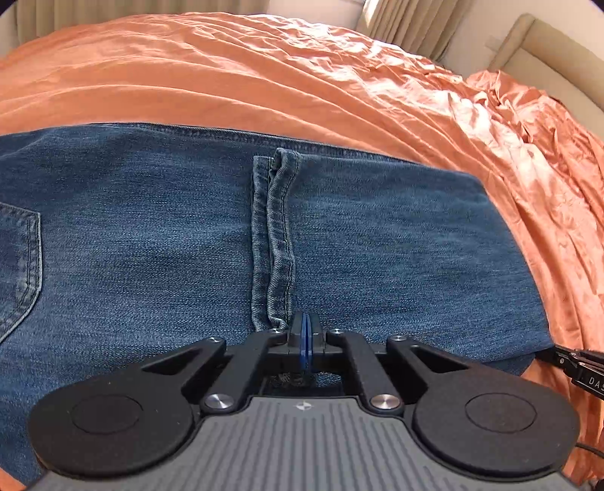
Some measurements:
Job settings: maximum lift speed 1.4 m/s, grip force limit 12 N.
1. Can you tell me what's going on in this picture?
A gripper is positioned over a partly folded piece of blue denim lying on a shiny orange bedcover, with curtains and a padded headboard behind it.
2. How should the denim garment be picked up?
Pinch a free edge of the fabric gently and lift it slowly so the folds stay in place.
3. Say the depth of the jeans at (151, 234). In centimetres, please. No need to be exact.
16
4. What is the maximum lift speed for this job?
The maximum lift speed is 1.4 m/s.
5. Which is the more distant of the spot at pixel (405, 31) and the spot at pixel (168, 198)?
spot at pixel (405, 31)
